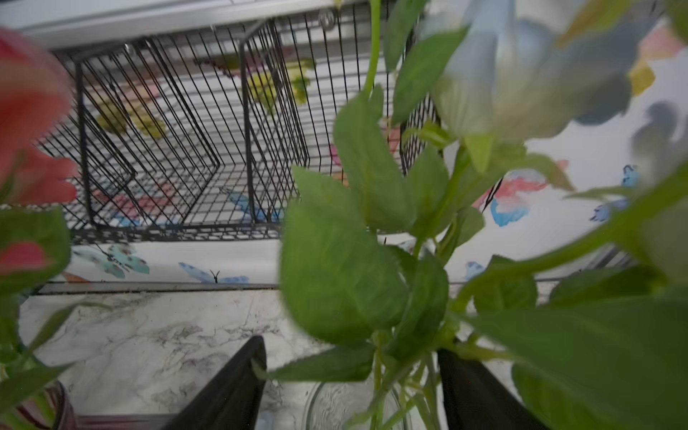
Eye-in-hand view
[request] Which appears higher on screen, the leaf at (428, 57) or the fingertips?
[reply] The leaf at (428, 57) is higher in the frame.
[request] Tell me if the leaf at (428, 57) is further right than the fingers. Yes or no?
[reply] Yes
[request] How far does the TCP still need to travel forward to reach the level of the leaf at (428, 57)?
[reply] Roughly 0.050 m ahead of the tips.
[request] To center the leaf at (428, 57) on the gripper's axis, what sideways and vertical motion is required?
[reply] Go 0.032 m to the right and 0.097 m up.
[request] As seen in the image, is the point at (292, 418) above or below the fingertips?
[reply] The point at (292, 418) appears below the fingertips in the image.
